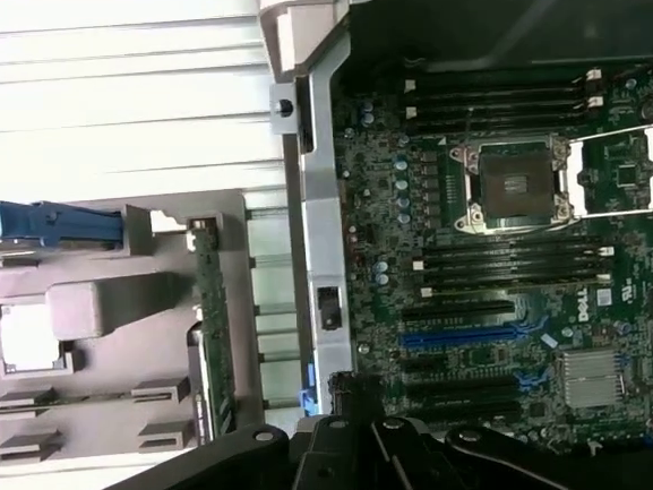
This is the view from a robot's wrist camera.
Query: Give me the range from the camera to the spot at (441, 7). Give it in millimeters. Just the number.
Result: 255
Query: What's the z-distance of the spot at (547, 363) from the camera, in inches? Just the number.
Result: 13.8
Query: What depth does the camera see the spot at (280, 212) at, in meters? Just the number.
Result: 0.368
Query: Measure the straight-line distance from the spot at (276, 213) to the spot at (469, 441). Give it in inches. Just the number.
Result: 11.3
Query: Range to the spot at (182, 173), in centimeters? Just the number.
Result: 36.8
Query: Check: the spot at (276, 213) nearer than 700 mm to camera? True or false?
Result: true
